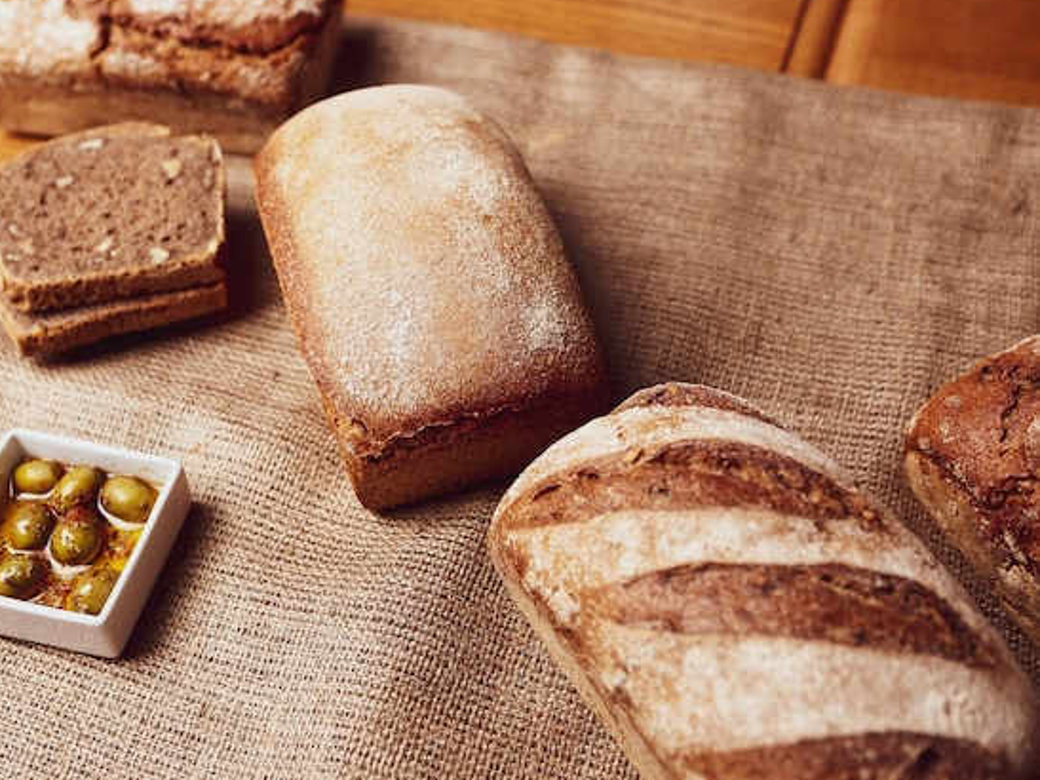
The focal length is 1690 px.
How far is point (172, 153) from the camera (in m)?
0.760
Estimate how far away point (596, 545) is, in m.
0.580
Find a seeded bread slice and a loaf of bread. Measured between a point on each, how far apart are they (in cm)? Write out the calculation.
Seeded bread slice: pixel (90, 316), depth ≈ 71.9 cm
Loaf of bread: pixel (426, 290), depth ≈ 65.5 cm
Difference across the image ≈ 14.4 cm
Depth difference = 71.9 − 65.5 = 6.4 cm
Straight-line distance = √(difference across the image² + depth difference²) = √(14.4² + 6.4²) = 15.8 cm
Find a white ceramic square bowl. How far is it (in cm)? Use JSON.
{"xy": [40, 615], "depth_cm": 62.4}
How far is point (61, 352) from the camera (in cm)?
73.9
